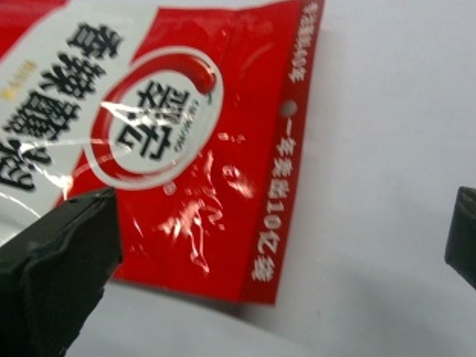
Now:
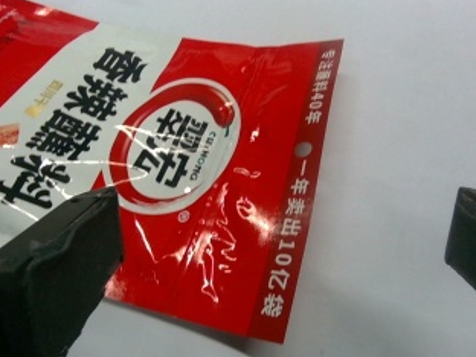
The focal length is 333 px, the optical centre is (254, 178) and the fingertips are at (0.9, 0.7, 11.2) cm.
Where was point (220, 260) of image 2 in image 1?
[208, 228]
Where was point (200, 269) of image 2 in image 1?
[189, 239]
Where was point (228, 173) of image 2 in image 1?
[212, 140]
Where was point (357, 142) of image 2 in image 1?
[346, 99]
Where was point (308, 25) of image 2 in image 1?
out of view
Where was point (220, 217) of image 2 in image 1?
[206, 185]
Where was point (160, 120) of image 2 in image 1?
[141, 93]
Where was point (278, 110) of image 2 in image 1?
[260, 72]
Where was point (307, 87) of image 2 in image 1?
[289, 46]
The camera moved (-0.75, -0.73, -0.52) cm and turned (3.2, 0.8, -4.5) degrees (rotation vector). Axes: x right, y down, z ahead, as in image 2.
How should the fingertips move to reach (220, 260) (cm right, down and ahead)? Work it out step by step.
Match in image 1: (208, 228)
Lens distortion: small
Without the rotation = (208, 228) rotated by (-3.2, -0.8, 4.5) degrees = (198, 243)
Disparity in x = 198 - 220 = -22 px
Pixels from centre = 198 - 254 = -56 px
Depth = (focal length · move right - pixels from centre · move ahead) / disparity = (333 · (-0.75) - (-56) · (-0.52)) / (-22) = (-249.75 - 29.12) / (-22) = -278.87 / (-22) = 12.7 cm
Right of the camera = (x - centre x) · depth / focal length = (220 - 254) · 12.7 / 333 = -1.3 cm
Down from the camera = (y - centre y) · depth / focal length = (260 - 178) · 12.7 / 333 = 3.1 cm
Offset = (right, down, depth) - fingertips = (-1.3, 3.1, 12.7) - (0.9, 0.7, 11.2) = (-2.2, 2.4, 1.5) cm
Is that point where the fingertips would close? no
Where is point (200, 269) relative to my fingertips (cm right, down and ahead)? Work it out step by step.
Match in image 1: (189, 239)
Lens distortion: small
Without the rotation = (189, 239) rotated by (-3.2, -0.8, 4.5) degrees = (178, 253)
Disparity in x = 178 - 200 = -22 px
Pixels from centre = 178 - 254 = -76 px
Depth = (focal length · move right - pixels from centre · move ahead) / disparity = (333 · (-0.75) - (-76) · (-0.52)) / (-22) = (-249.75 - 39.52) / (-22) = -289.27 / (-22) = 13.1 cm
Right of the camera = (x - centre x) · depth / focal length = (200 - 254) · 13.1 / 333 = -2.1 cm
Down from the camera = (y - centre y) · depth / focal length = (269 - 178) · 13.1 / 333 = 3.6 cm
Offset = (right, down, depth) - fingertips = (-2.1, 3.6, 13.1) - (0.9, 0.7, 11.2) = (-3.0, 2.9, 1.9) cm
Is that point where the fingertips would close? no
